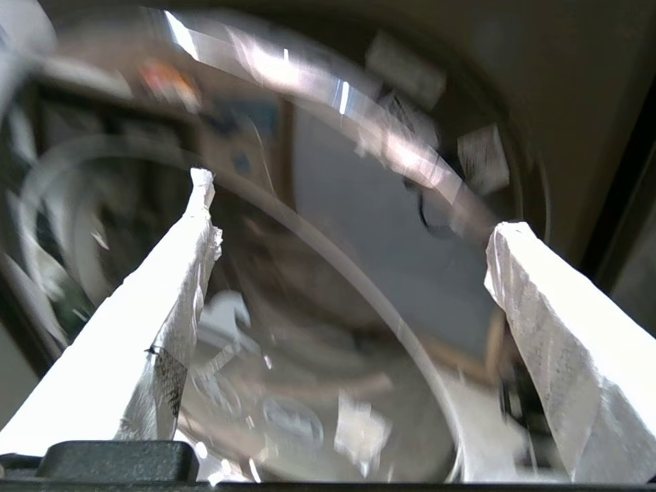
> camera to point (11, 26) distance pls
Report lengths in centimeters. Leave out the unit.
32.8
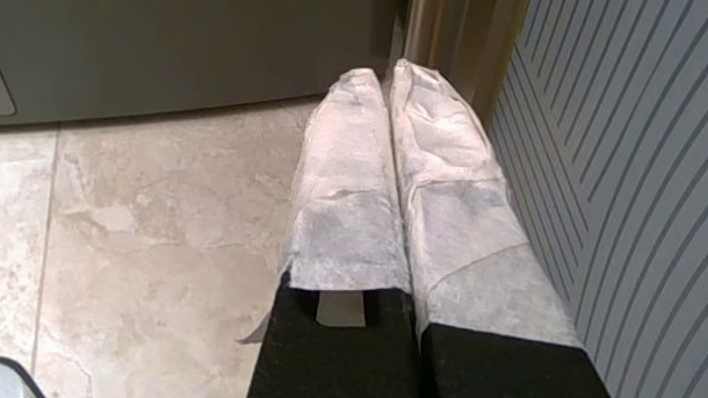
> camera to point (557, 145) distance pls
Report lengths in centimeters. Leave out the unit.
37.5
